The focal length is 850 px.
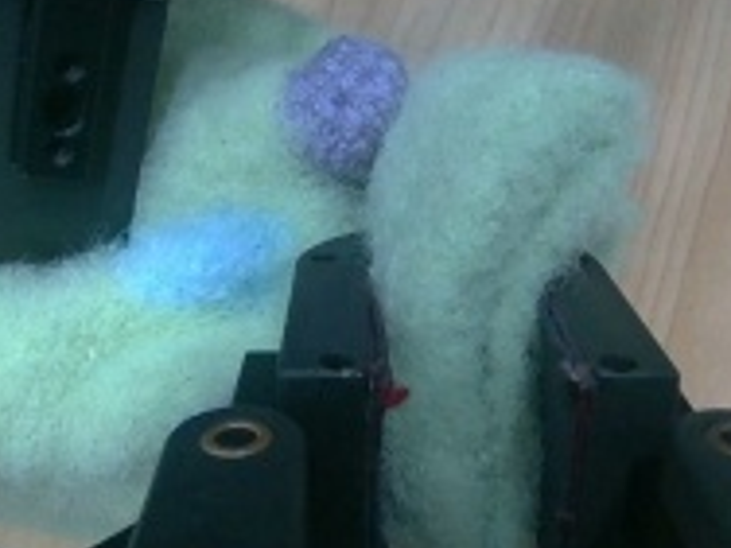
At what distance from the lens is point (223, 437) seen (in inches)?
2.61

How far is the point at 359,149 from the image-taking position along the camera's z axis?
0.100m

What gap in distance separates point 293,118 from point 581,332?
0.144ft

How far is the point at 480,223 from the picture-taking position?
0.285ft

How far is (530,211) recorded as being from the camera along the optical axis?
89 mm

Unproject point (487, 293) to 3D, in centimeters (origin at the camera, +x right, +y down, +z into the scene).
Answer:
(1.3, 0.2, 8.8)

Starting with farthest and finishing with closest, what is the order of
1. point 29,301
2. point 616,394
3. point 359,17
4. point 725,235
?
point 359,17 → point 725,235 → point 29,301 → point 616,394

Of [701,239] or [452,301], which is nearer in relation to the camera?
[452,301]

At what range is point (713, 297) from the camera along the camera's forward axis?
0.182 metres

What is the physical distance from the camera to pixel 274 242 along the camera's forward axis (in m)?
0.099

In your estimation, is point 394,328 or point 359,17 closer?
point 394,328

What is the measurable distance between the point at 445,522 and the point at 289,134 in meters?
0.049

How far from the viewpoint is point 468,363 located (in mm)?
86

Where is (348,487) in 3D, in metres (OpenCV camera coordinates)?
(-0.002, 0.018, 0.072)

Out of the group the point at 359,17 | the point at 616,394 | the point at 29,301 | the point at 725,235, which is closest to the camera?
the point at 616,394

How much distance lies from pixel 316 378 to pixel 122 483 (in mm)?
30

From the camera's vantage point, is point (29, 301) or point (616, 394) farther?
point (29, 301)

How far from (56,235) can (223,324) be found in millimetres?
22

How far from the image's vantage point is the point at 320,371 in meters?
0.071

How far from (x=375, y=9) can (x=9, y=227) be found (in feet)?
0.575

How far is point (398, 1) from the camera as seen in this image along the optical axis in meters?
0.247

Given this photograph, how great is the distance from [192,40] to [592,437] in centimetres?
7.0

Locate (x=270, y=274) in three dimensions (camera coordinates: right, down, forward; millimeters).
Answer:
(-11, 0, 98)
